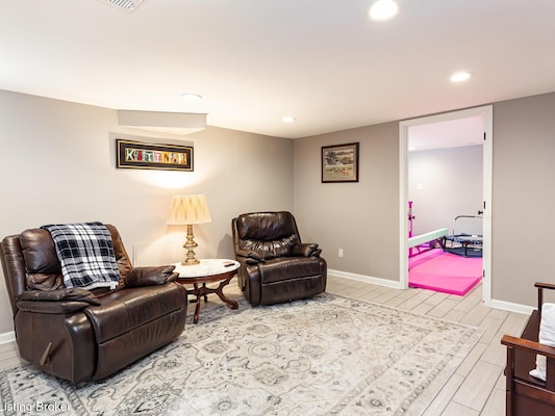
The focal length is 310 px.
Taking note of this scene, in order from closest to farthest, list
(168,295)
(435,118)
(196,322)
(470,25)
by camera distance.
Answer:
(470,25) → (168,295) → (196,322) → (435,118)

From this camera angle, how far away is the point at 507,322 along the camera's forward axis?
2947mm

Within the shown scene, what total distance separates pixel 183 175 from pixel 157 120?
0.77 m

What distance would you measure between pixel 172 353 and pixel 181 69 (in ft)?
7.37

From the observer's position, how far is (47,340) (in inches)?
84.7

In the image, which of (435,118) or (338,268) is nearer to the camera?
(435,118)

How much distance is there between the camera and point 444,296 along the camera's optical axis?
375 centimetres

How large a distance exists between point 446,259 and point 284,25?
18.2ft

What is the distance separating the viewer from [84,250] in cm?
275

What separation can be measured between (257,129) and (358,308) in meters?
2.83

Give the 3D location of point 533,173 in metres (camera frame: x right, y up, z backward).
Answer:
(2.64, 0.36, -3.07)

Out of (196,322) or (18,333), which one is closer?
(18,333)

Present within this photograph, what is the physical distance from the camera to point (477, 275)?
15.2 ft

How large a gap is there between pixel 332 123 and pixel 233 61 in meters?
2.26

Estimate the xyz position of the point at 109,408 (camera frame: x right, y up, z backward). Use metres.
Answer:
(-1.00, -1.20, -1.91)

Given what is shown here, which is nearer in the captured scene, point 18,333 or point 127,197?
point 18,333

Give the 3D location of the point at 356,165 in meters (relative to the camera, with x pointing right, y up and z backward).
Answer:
(1.18, 0.63, -4.53)

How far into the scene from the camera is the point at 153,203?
3783 millimetres

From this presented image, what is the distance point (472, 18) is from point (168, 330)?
2.98 m

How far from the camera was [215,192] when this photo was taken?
172 inches

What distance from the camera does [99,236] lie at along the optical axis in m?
2.92

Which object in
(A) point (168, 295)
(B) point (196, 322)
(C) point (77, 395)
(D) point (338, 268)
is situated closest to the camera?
(C) point (77, 395)

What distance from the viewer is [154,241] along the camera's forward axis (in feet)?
12.5
